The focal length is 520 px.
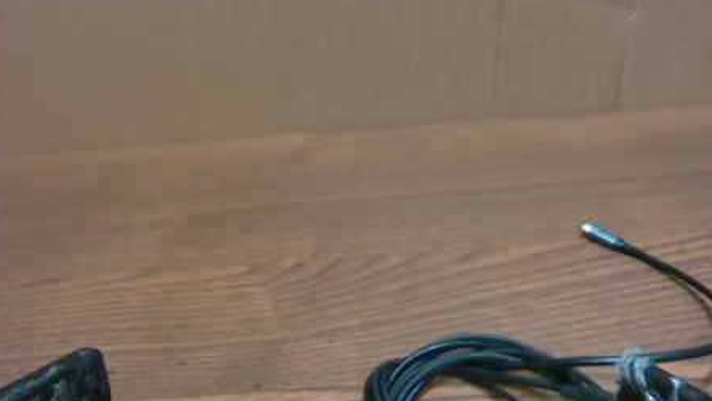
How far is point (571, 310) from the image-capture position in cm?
33.5

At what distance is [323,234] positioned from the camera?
431 mm

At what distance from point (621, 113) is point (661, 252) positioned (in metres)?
0.273

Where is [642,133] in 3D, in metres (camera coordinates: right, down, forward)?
(0.306, -0.071, 0.546)

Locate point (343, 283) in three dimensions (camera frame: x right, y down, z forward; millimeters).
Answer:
(-8, 60, 378)

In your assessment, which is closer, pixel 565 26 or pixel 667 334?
pixel 667 334

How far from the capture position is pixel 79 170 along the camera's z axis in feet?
1.891

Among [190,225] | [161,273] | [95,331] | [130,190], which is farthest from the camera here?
[130,190]

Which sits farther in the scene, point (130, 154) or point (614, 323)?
point (130, 154)

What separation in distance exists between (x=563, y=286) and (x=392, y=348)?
13.0 centimetres

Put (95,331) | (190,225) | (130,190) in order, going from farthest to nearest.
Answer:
(130,190)
(190,225)
(95,331)

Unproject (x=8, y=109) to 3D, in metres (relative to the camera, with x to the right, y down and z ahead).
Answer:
(-0.396, -0.103, 0.599)

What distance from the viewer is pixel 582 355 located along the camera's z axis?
0.303 meters

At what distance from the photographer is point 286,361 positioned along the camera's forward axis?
1.044ft

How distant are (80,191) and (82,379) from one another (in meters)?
0.506

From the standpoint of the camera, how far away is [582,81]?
0.591 m

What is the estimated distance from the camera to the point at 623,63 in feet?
1.909

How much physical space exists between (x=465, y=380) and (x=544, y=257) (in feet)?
0.430

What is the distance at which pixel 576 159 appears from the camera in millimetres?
508

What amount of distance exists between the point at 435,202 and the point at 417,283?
0.110m

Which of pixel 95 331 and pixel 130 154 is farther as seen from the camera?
pixel 130 154

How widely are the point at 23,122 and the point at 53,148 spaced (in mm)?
42

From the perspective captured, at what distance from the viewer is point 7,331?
1.188 feet
